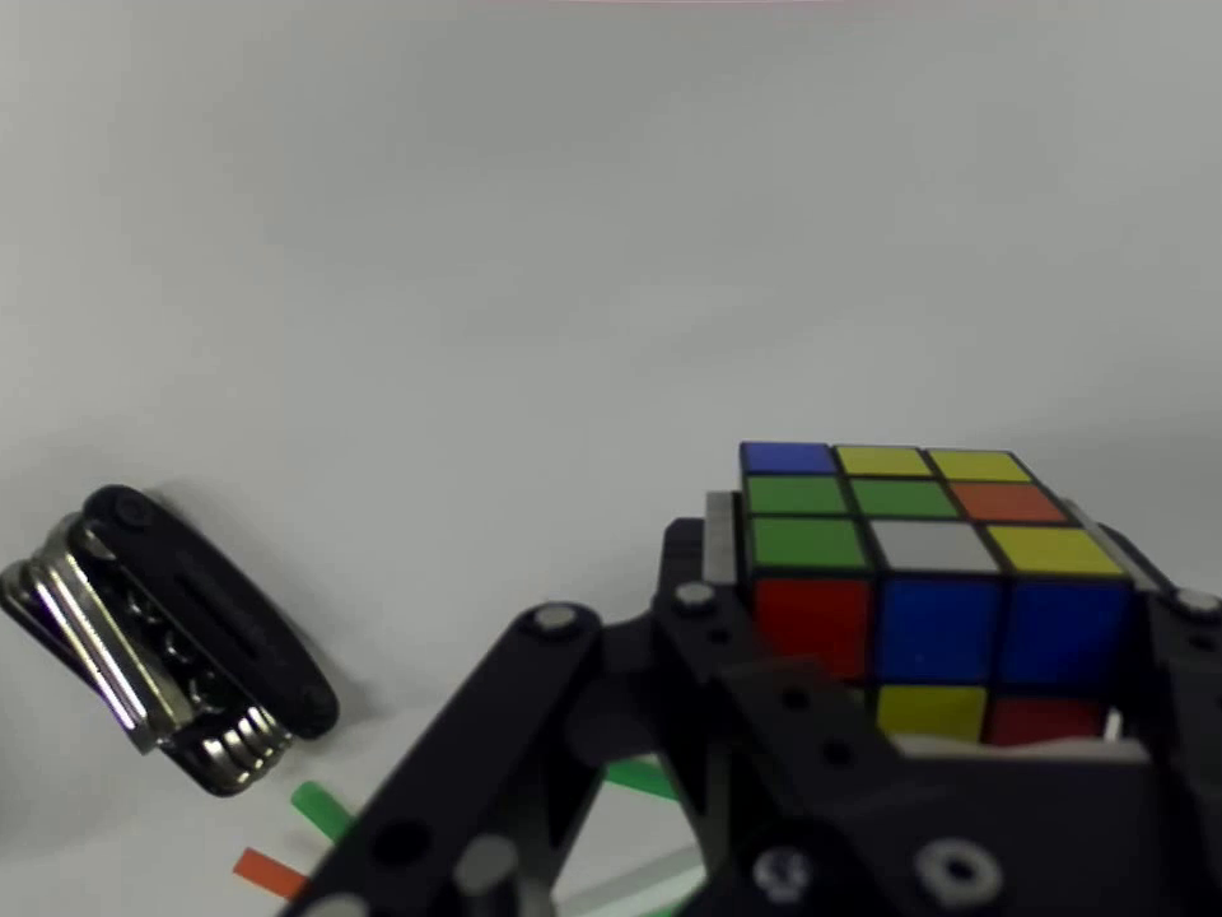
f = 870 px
Q1. Compare the black multi-tool with the cube: which one is closer to the camera?
A1. cube

Q2. What's the straight distance from the cube at (934, 549) over to the black multi-tool at (171, 637)? In centimeters, please. Number only.
A2. 20.8

Q3. How big is the black multi-tool along its longest side? In centimeters, please. Number only.
A3. 8.7

